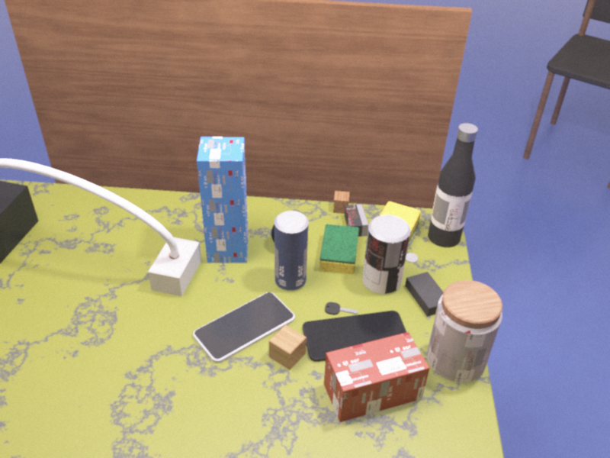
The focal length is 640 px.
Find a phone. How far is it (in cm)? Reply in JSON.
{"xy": [349, 331], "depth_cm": 97.9}
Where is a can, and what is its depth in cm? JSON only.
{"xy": [385, 253], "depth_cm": 99.0}
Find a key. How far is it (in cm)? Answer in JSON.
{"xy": [336, 309], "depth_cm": 102.0}
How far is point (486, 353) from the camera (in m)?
0.887
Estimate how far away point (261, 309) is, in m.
1.009
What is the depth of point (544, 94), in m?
2.695
